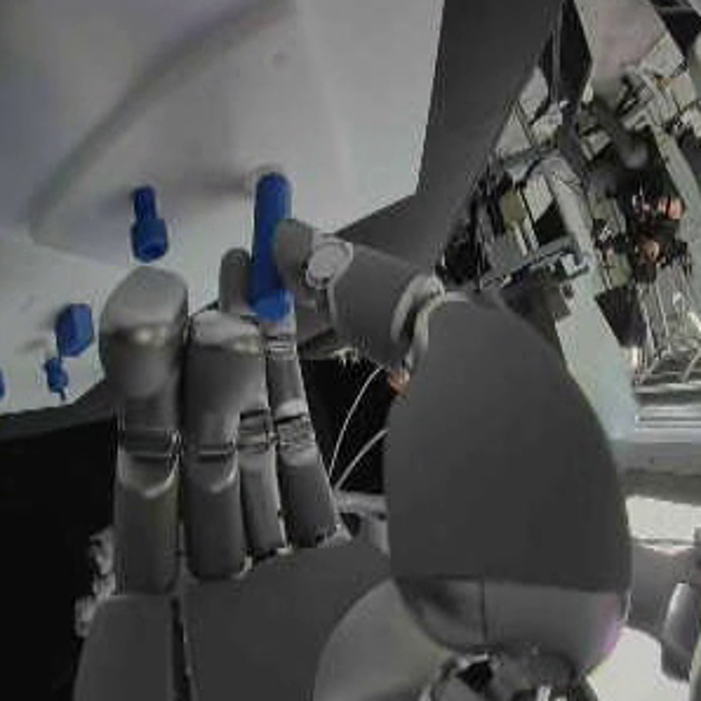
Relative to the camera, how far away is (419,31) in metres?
0.095

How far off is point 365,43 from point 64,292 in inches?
6.39

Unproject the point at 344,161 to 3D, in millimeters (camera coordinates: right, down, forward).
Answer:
(-3, -79, 155)

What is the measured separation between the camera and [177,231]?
0.439 feet

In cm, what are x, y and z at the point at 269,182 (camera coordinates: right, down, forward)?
(-3.4, -5.7, 12.4)

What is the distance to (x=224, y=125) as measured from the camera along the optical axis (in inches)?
3.70

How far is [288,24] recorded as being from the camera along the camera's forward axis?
0.073m

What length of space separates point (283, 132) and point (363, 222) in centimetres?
13.9

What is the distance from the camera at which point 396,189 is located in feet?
0.702

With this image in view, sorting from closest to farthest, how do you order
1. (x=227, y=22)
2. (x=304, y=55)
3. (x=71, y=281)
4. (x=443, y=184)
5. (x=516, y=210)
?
(x=227, y=22), (x=304, y=55), (x=71, y=281), (x=443, y=184), (x=516, y=210)

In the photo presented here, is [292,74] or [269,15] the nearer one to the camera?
[269,15]

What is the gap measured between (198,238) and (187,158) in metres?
0.057

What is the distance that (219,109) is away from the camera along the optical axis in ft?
0.285

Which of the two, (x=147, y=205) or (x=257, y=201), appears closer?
(x=147, y=205)

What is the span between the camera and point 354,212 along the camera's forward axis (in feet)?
0.724

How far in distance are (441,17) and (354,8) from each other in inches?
1.44

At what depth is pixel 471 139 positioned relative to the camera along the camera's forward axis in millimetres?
193

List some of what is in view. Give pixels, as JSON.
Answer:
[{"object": "blue peg", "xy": [269, 245]}]
